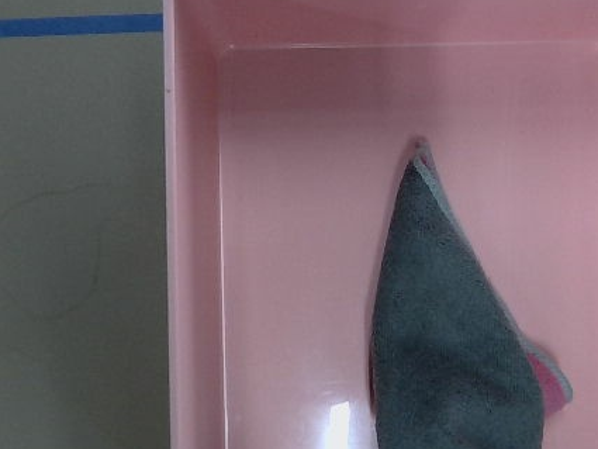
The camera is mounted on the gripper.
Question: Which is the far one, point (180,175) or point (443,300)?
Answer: Point (443,300)

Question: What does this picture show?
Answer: It shows a folded dark grey cloth lying in a pink plastic bin on a grey surface, seen from above.

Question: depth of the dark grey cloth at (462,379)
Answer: 327 mm

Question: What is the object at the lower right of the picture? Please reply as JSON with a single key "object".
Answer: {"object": "cloth"}

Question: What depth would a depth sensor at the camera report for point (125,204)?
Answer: 363 mm

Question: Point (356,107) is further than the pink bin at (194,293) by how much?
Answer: 70 mm

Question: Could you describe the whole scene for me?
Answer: A pink plastic bin with a glossy bottom fills most of the view, and a dark grey cloth with a lighter edge and a bit of pink showing lies folded inside it. To the left of the bin is a plain greyish surface with a strip of blue across the top corner. A bright patch of reflected light shows on the bottom of the bin.

